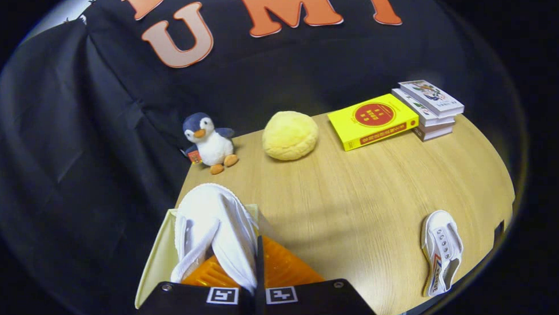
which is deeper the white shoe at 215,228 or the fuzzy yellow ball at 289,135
fuzzy yellow ball

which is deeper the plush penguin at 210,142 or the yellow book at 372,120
plush penguin

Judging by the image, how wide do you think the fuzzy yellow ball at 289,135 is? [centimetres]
15.7

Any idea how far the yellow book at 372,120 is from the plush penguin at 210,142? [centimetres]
50.0

